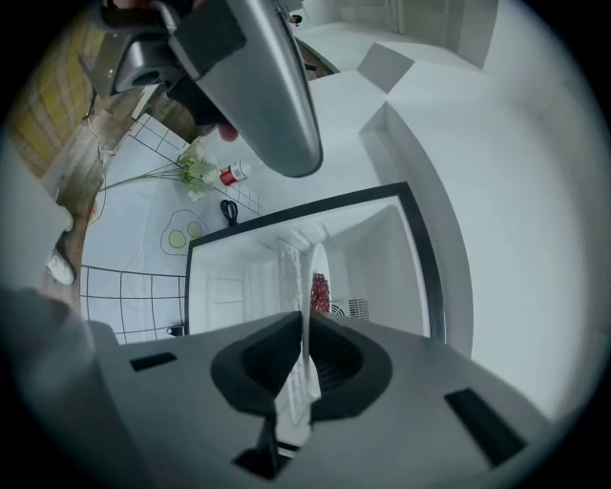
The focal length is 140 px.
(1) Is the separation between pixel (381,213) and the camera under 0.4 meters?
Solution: Yes.
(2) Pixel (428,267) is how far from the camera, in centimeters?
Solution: 13.6 centimeters.
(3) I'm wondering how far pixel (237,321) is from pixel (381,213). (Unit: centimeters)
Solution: 42.4 centimeters.
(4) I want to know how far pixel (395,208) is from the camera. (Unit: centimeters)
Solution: 17.0 centimeters.
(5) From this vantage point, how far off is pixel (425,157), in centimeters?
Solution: 35.3 centimeters.
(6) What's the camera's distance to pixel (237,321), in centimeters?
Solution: 34.7 centimeters.
